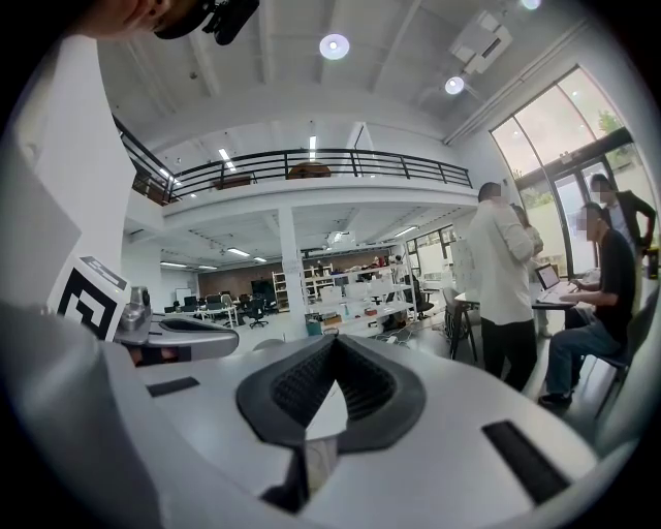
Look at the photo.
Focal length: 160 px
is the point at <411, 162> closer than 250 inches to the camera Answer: yep
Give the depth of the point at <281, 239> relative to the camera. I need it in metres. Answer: About 2.391 metres.
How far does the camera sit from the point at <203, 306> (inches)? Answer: It's 198.2 inches away.
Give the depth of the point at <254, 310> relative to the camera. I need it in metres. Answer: 5.116 metres or so.
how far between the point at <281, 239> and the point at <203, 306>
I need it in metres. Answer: 5.512 metres or so.
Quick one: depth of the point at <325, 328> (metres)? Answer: It's roughly 2.472 metres from the lens.
